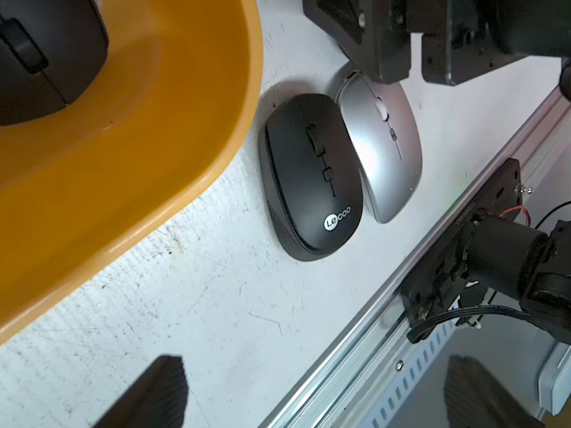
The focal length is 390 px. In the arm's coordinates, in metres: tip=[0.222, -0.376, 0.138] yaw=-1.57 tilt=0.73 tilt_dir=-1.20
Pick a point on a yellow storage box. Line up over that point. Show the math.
Yellow storage box: pixel (139, 202)
Going straight down, the gripper lands at: (148, 224)
Offset right in the image ≈ -0.018 m
Offset up in the image ≈ 0.029 m
Image right, in the arm's axes = (cos(yaw), sin(yaw)) = (cos(-1.57), sin(-1.57)) = (0.001, -1.000)
Image up, in the arm's axes = (-sin(yaw), cos(yaw)) = (1.000, 0.001)
Move = offset right × image right + offset up × image up = -0.018 × (0.001, -1.000) + 0.029 × (1.000, 0.001) = (0.029, 0.018) m
New position = tip + move = (0.222, -0.376) + (0.029, 0.018) = (0.251, -0.358) m
Distance to move = √(0.029² + 0.018²) = 0.034 m
Lined up before moving (within 0.02 m)? 0.034 ≥ 0.02, so no
